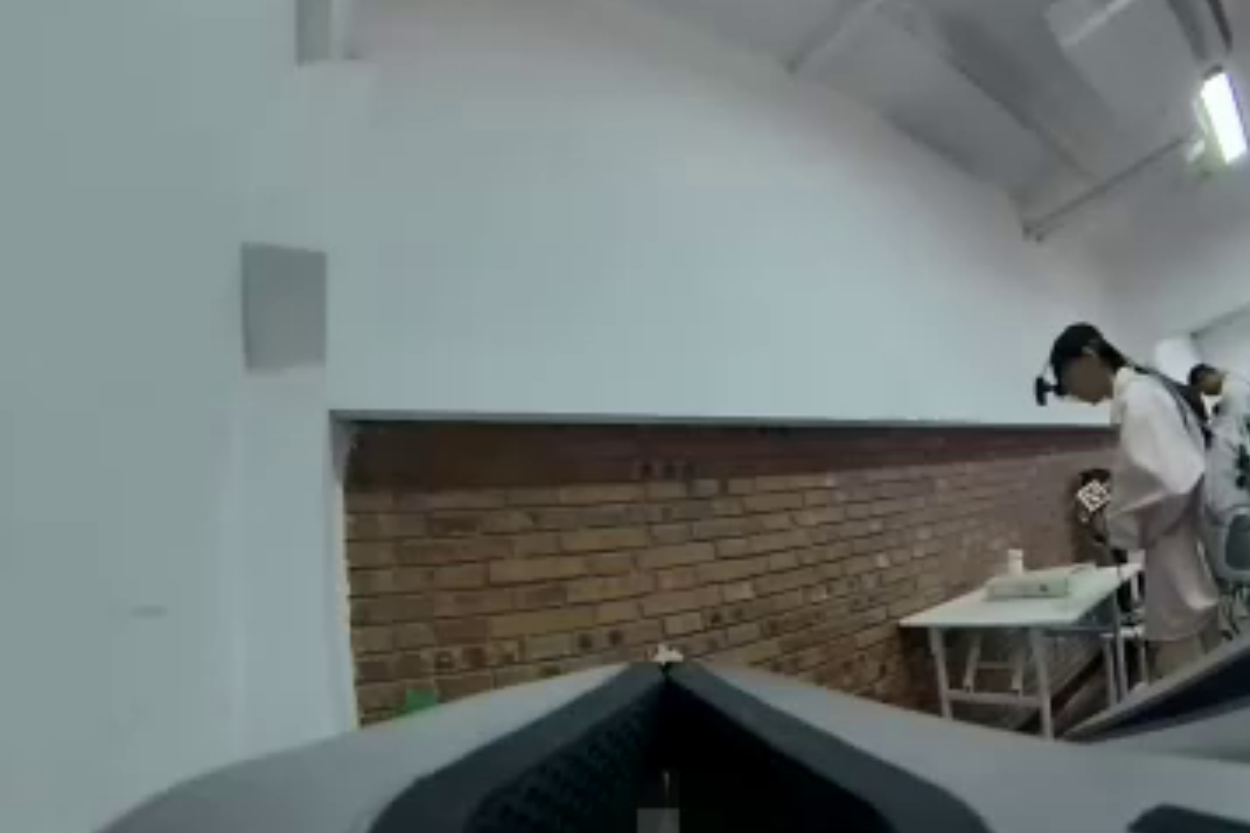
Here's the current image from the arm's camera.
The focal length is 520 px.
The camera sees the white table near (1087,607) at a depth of 1278 millimeters.
